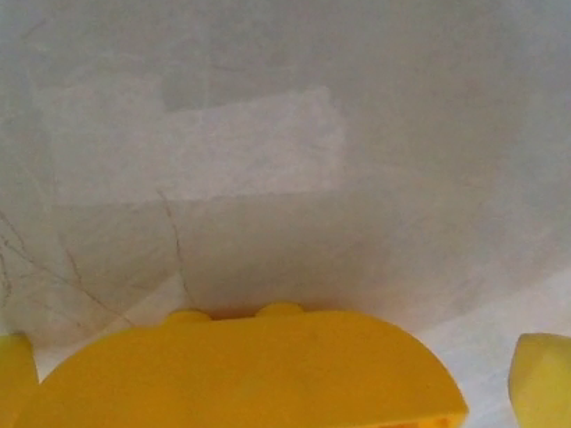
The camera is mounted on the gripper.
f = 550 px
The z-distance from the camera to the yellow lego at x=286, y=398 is 0.078 meters.
